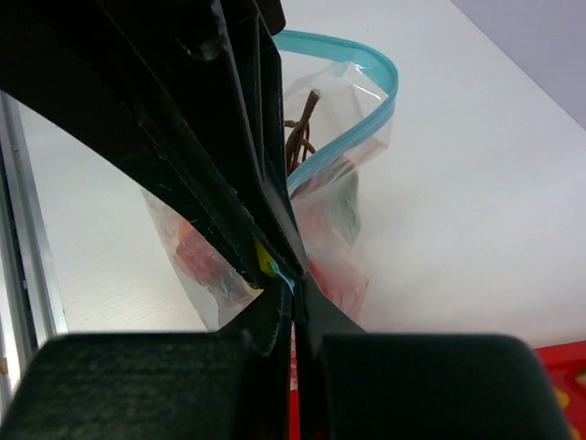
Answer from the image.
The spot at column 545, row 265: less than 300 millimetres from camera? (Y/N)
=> N.
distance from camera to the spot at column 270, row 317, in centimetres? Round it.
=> 9 centimetres.
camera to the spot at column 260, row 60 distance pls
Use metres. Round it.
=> 0.11 metres.
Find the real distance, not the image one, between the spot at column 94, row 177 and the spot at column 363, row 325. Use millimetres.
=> 350 millimetres.
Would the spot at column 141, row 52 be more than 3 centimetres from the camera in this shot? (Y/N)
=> Y.
